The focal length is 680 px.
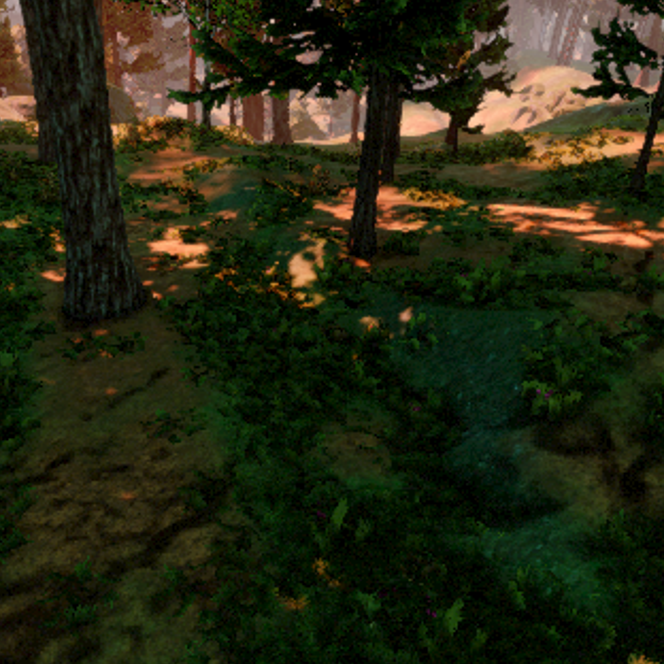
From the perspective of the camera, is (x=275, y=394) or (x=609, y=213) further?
(x=609, y=213)

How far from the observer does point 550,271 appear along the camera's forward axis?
12.1 metres

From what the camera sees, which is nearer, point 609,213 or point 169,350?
point 169,350

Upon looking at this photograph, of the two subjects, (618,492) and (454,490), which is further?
(454,490)

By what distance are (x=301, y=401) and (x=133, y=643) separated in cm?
419

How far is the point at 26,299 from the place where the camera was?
1225 centimetres

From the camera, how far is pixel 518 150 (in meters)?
26.1

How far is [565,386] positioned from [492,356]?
155 centimetres

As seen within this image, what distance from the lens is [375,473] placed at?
311 inches

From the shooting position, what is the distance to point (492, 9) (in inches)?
1277

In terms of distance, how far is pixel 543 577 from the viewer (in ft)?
20.1

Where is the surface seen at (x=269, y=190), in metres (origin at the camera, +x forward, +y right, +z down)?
(16.87, -1.57, -3.41)

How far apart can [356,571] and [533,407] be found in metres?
2.80

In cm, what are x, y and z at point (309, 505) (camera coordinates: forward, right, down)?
(725, -25, 189)

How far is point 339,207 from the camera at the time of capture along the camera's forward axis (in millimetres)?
17121

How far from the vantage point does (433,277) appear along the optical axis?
1218 cm

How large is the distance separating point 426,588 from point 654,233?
414 inches

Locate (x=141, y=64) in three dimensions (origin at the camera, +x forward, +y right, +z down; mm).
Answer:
(60380, -16782, -23161)

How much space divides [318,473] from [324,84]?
6906mm

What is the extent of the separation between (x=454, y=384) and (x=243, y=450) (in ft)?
9.90

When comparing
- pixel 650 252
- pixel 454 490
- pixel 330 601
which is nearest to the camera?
pixel 330 601

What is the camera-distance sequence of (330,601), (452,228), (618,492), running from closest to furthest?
1. (330,601)
2. (618,492)
3. (452,228)

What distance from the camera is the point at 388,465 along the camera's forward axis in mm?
8064
